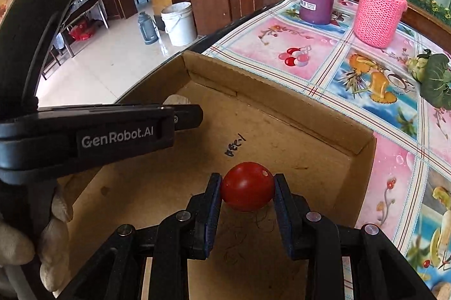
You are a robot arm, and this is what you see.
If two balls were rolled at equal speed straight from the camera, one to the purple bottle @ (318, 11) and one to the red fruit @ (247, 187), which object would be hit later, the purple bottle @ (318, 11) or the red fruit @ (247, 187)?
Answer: the purple bottle
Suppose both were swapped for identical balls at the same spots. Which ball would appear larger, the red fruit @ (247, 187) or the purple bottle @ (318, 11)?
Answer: the red fruit
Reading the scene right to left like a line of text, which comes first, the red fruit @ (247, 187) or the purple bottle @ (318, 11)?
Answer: the purple bottle
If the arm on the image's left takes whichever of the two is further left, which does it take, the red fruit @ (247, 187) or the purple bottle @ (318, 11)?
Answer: the red fruit
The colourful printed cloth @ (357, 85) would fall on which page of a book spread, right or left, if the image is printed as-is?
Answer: right
